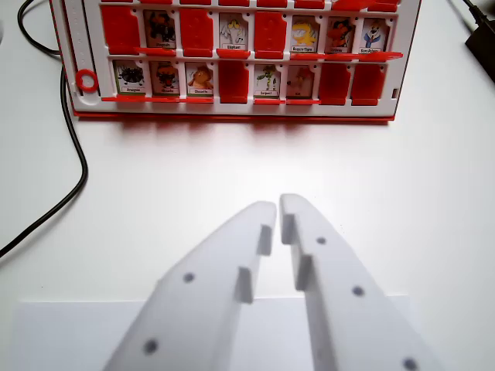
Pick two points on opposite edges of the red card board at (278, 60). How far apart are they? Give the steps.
Physical span ≈ 30.7 cm
Edges: (62, 60), (407, 60)
Apparent span = 407 − 62 = 345 px
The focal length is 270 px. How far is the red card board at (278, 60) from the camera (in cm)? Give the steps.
Distance from the camera = focal length × physical span / apparent span = 270 × 30.7 / 345 = 24.0 cm
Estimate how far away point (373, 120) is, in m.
0.270
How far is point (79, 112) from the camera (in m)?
0.253
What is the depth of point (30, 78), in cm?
27.6
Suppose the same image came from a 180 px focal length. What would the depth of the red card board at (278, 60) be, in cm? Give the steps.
Distance from the camera = focal length × physical span / apparent span = 180 × 30.7 / 345 = 16.0 cm
